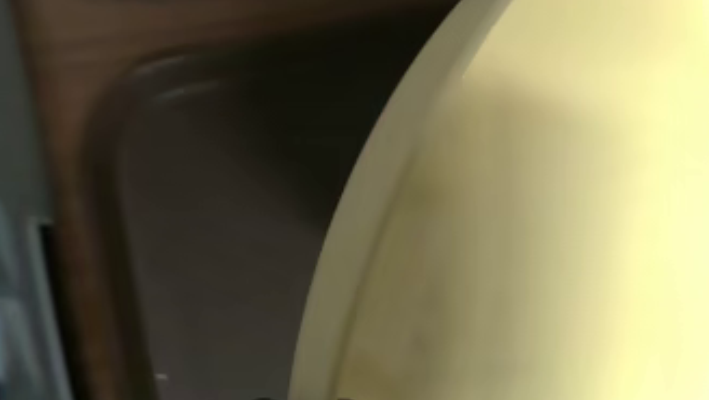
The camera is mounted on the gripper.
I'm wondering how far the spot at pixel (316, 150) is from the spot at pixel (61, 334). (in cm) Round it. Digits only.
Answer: 14
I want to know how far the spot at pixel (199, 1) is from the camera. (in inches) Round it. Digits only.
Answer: 13
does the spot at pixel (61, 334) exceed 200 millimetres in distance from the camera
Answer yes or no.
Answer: Yes
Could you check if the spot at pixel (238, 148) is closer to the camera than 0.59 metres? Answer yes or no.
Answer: Yes
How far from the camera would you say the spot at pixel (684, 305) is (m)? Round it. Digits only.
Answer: 0.18
